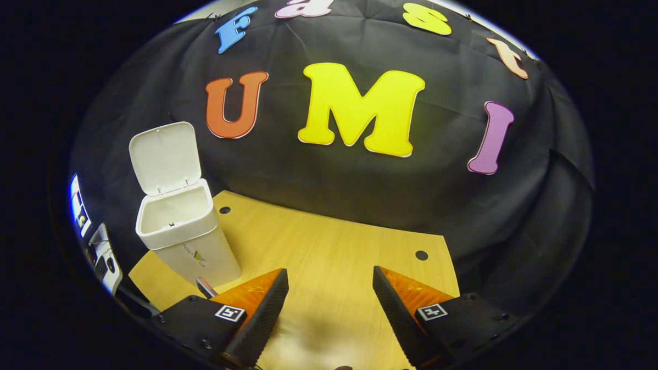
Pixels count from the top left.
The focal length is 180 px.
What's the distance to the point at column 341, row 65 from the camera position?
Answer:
42.2cm
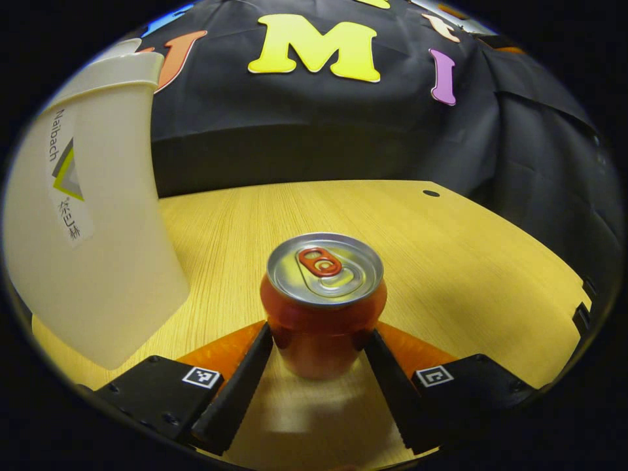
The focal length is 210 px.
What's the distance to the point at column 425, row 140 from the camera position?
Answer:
53.2cm
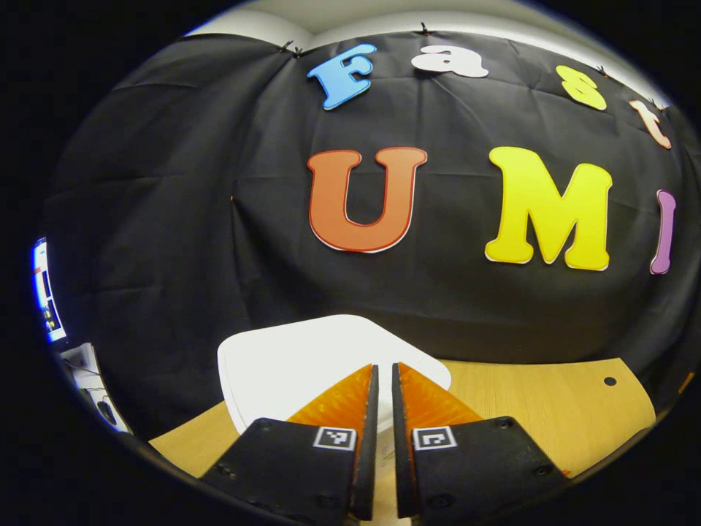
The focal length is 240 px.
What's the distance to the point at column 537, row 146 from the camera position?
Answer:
33.4cm
